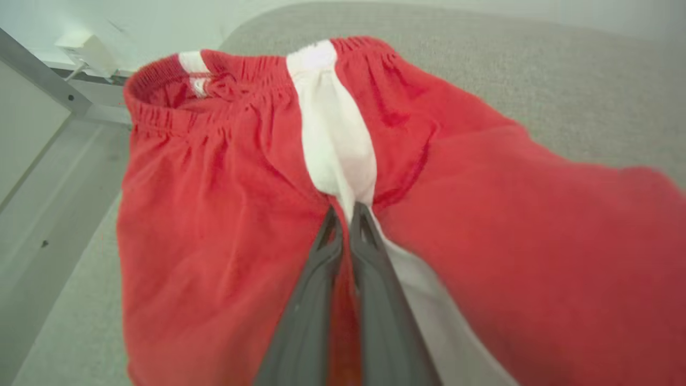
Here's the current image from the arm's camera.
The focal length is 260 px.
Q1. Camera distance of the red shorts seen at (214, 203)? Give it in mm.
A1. About 129 mm.

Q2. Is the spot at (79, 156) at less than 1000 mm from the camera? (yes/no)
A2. Yes.

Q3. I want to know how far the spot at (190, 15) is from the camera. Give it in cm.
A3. About 44.4 cm.

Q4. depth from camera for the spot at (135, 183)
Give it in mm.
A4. About 141 mm.

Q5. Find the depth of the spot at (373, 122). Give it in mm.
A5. About 139 mm.

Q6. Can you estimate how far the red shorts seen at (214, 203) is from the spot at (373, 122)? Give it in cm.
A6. About 9.2 cm.

